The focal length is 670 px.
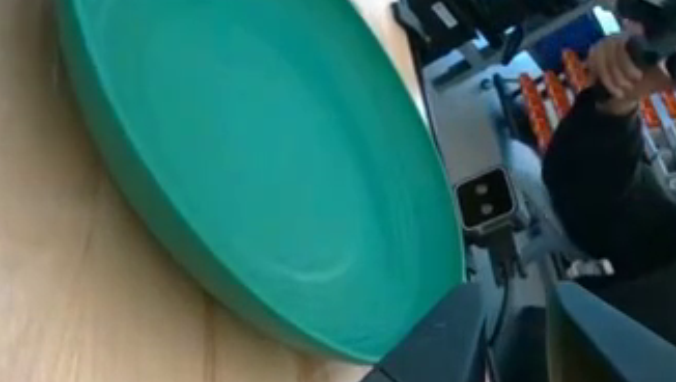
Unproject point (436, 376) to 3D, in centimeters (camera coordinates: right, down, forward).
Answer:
(1.0, 2.0, 7.0)

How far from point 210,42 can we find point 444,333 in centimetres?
27.4

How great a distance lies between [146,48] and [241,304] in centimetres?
12.0

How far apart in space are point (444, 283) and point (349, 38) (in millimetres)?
166

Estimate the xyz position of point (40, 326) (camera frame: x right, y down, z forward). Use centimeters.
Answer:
(-7.9, 3.7, 19.6)

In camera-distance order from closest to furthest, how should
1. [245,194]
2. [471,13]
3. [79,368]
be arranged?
[79,368], [245,194], [471,13]

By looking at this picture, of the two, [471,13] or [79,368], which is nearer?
[79,368]

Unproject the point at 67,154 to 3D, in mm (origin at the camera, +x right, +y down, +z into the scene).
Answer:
(-85, -12, 232)

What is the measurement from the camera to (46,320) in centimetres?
19.8

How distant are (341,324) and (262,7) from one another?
185mm

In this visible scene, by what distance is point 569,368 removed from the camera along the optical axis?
0.09 meters

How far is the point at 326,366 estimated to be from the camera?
288 millimetres

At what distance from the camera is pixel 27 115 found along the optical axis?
0.744 ft

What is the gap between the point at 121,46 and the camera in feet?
0.91

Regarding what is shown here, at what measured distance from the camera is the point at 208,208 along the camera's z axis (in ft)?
0.90

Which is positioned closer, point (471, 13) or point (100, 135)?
point (100, 135)

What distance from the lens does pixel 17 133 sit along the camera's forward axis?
22.0 centimetres

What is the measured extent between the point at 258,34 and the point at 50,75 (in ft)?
0.48

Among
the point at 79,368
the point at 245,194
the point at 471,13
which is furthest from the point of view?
the point at 471,13

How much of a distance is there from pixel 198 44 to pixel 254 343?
0.14m

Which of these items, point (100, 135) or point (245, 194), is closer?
point (100, 135)

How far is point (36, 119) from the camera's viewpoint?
0.751 feet

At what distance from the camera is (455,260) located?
0.38 meters
